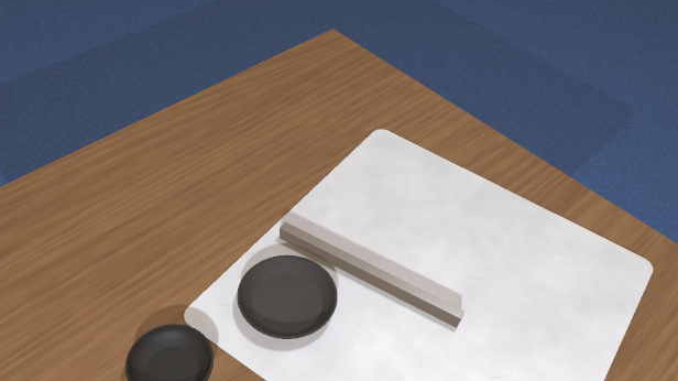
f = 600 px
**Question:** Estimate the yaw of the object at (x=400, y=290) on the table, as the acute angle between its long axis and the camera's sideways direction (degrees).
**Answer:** 30

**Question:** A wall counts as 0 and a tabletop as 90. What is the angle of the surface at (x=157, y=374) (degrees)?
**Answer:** 90

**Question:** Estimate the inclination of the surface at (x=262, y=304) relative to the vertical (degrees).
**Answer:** 90

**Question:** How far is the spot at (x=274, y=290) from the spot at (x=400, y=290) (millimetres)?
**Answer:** 134

